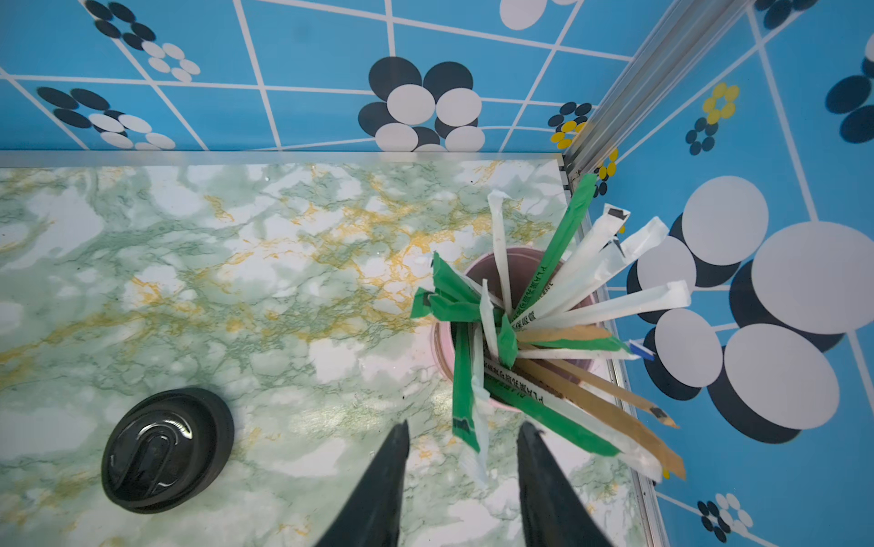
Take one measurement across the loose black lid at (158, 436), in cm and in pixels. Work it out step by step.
True size ≈ 9.1 cm
Edges: (139, 403), (193, 496)
Size in pixels = sqrt((193 - 139)^2 + (496 - 403)^2) = 108 px
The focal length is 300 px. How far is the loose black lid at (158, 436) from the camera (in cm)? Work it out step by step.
Depth = focal length * true size / size in pixels = 300 * 9.1 / 108 = 25.3 cm
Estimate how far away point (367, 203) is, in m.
0.377
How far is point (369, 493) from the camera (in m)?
0.071
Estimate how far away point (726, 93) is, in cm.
28.0
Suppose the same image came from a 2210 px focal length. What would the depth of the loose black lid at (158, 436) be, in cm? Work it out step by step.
Depth = focal length * true size / size in pixels = 2210 * 9.1 / 108 = 186.2 cm
